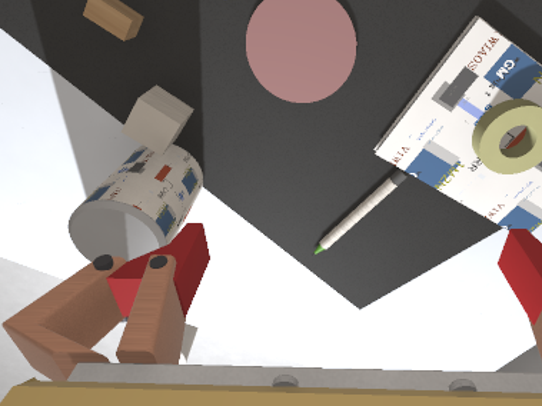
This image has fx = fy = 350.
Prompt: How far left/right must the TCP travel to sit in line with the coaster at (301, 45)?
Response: I'd say 32mm left.

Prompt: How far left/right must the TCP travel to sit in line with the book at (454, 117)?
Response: I'd say 107mm right.

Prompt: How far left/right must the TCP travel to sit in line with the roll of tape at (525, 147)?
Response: I'd say 174mm right.

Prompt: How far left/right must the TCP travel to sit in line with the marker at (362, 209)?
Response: I'd say 30mm right.

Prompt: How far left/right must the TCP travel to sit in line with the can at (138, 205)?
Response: I'd say 150mm left.

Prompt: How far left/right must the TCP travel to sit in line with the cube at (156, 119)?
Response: I'd say 152mm left.

